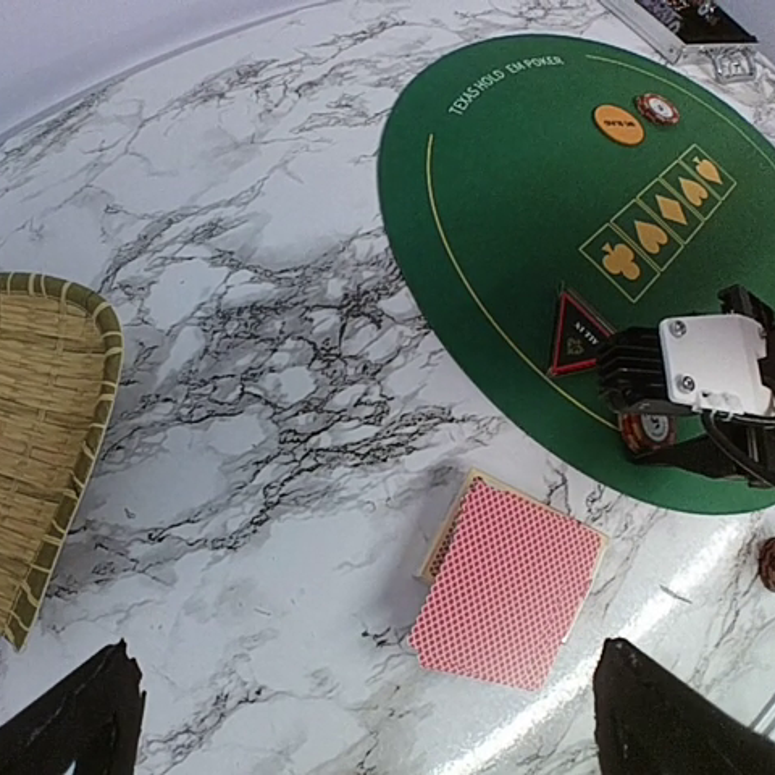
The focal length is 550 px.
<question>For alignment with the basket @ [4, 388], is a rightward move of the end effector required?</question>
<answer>Nope.</answer>
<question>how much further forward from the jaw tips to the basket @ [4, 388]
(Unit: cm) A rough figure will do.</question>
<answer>Approximately 21 cm.</answer>
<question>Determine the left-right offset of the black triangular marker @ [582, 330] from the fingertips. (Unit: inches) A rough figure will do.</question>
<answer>Right by 6 in.</answer>
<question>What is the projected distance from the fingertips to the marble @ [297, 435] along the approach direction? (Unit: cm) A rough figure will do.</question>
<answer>Approximately 21 cm.</answer>
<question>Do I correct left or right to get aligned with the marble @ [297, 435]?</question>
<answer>Left.</answer>
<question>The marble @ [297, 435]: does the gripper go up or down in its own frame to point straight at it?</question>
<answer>Down.</answer>
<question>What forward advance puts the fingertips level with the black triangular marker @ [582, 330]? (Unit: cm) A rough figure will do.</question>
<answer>Approximately 26 cm.</answer>
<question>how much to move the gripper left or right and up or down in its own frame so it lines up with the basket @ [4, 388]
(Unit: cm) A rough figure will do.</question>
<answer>Left by 23 cm; down by 3 cm.</answer>
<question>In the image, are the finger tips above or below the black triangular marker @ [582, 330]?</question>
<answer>Below.</answer>
